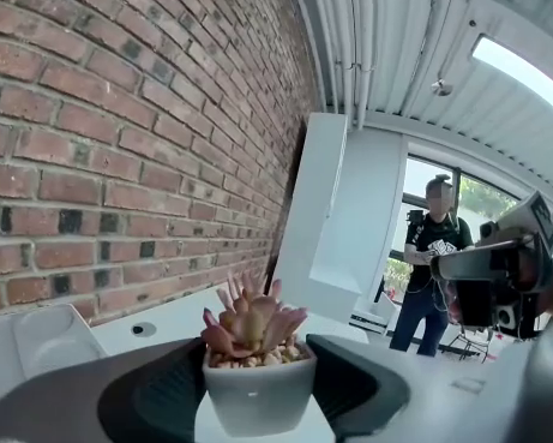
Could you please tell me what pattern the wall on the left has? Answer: Rows of bricks with mortar lines
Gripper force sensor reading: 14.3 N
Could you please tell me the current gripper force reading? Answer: 14.3 N
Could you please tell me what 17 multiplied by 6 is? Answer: 102
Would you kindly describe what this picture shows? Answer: A gripper holds a small potted succulent near a brick wall, while a person stands in the background by large windows.
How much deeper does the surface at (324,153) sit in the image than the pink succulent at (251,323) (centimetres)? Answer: approx. 113.7 centimeters
